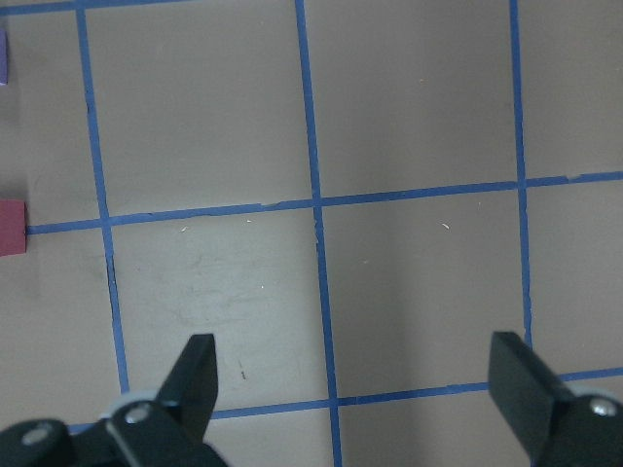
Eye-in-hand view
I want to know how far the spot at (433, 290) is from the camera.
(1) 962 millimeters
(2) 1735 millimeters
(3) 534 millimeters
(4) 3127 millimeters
3
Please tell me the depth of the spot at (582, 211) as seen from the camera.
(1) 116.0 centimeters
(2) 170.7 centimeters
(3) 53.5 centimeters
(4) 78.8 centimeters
3
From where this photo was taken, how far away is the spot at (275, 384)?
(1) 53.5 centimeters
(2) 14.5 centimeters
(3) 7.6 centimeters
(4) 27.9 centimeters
1
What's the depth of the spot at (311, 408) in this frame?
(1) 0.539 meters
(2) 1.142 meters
1
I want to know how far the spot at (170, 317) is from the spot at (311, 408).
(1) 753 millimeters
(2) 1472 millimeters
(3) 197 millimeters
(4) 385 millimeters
3
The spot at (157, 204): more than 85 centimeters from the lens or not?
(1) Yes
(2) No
2
